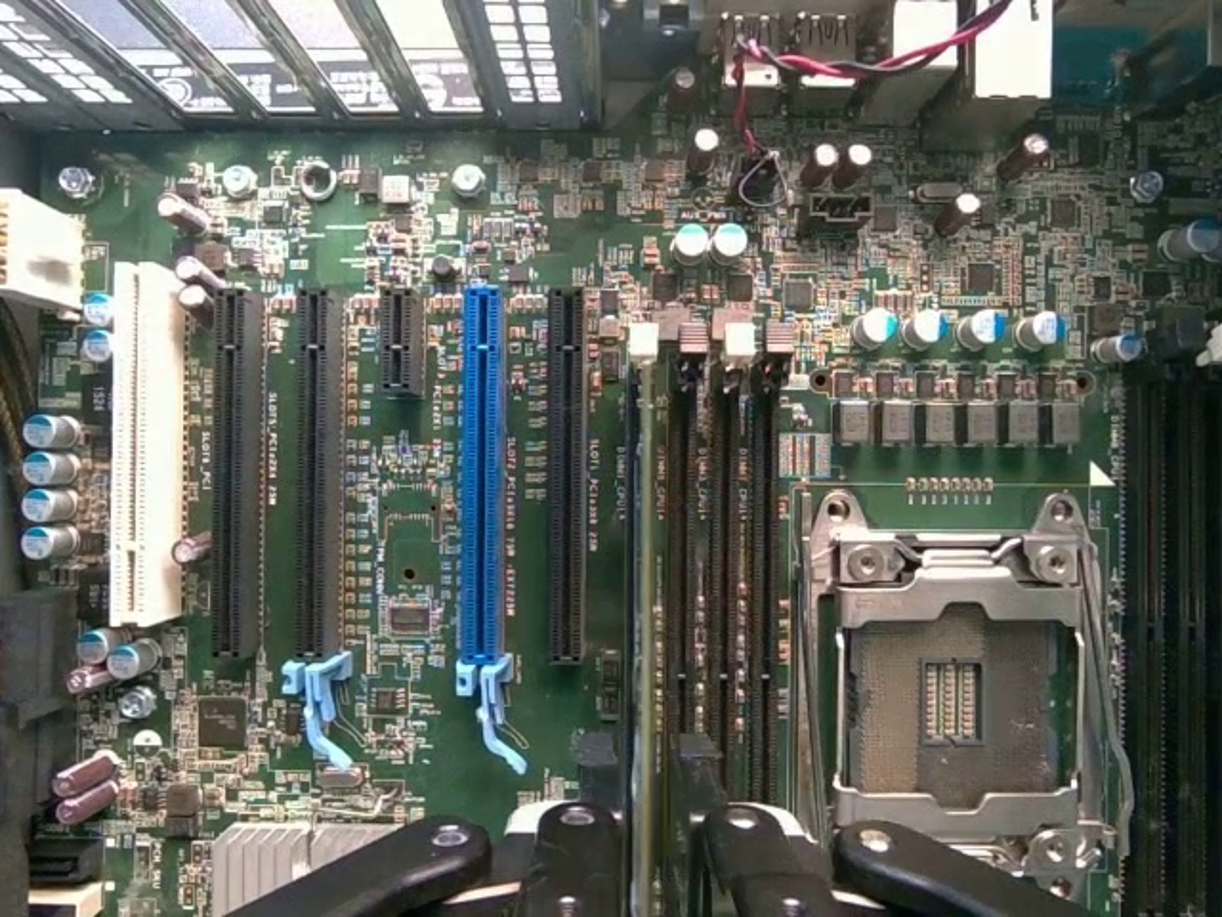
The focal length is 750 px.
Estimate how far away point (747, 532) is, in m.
0.186
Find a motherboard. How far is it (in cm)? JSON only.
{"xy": [403, 554], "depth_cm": 18.8}
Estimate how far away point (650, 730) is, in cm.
18.5
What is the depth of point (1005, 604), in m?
0.179
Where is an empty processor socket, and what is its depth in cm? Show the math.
Pixel: (949, 700)
Endpoints: (948, 610), (954, 807)
Size in pixels = sqrt((954 - 948)^2 + (807 - 610)^2) = 197 px
Actual size ≈ 4.8 cm
Depth = focal length * actual size / size in pixels = 750 * 4.8 / 197 = 18.3 cm
